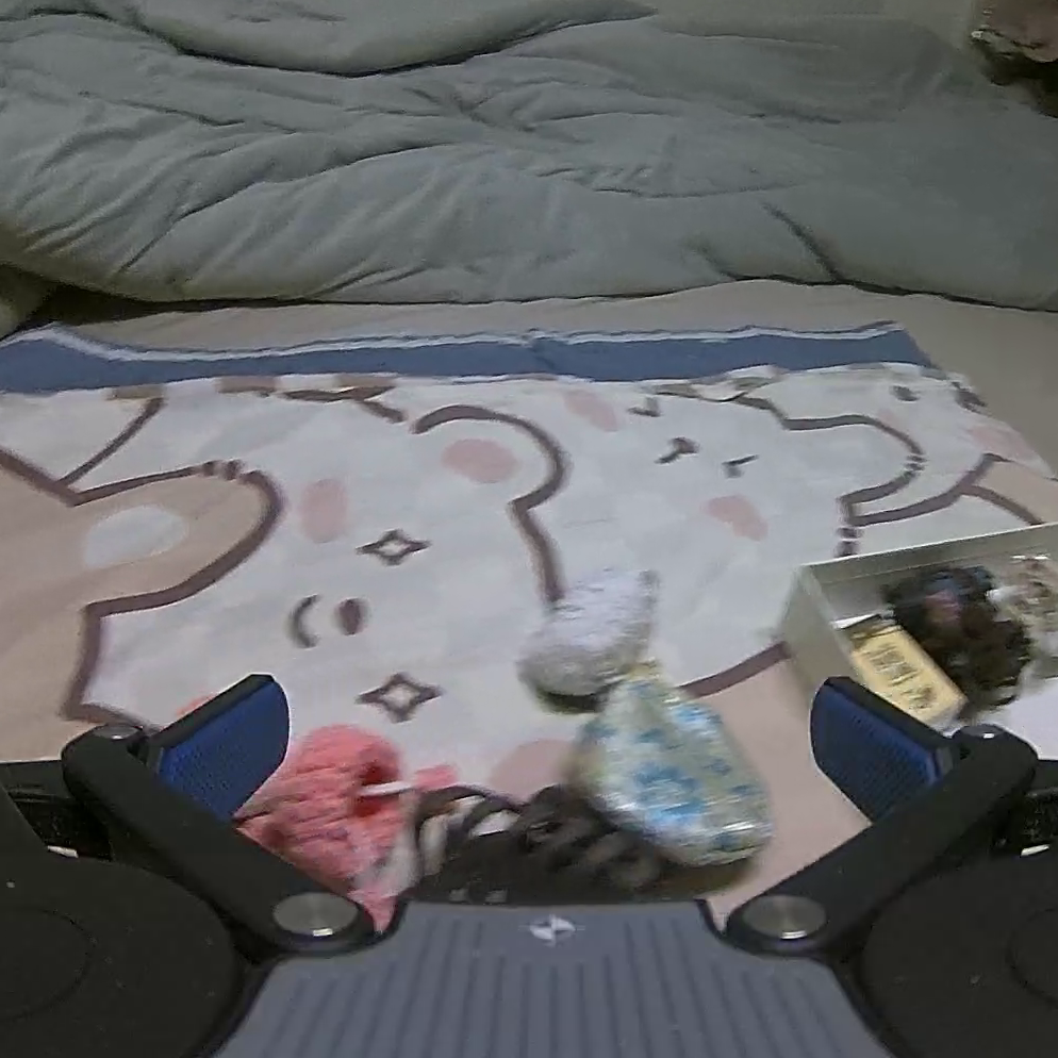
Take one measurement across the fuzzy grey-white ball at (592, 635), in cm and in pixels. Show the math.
Actual size ≈ 8.4 cm
Edges: (532, 691), (656, 578)
Apparent size = √((656 − 532)² + (691 − 578)²) = 168 px
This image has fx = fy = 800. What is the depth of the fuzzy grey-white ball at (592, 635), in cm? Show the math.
Depth = focal length × actual size ÷ apparent size = 800 × 8.4 ÷ 168 = 40.0 cm
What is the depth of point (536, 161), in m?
0.76
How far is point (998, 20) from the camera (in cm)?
117.6
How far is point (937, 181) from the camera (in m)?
0.95
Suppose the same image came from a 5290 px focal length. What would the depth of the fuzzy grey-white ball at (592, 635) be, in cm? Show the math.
Depth = focal length × actual size ÷ apparent size = 5290 × 8.4 ÷ 168 = 264.5 cm
